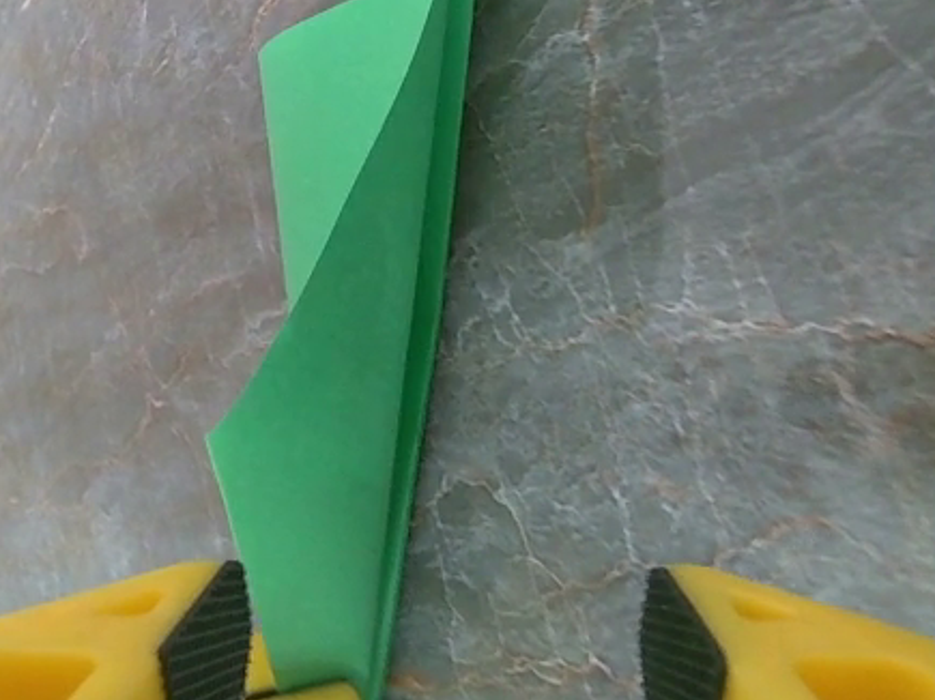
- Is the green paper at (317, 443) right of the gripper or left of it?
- Left.
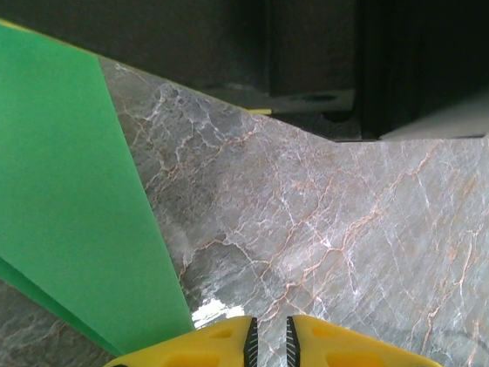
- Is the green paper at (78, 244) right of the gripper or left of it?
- Left.
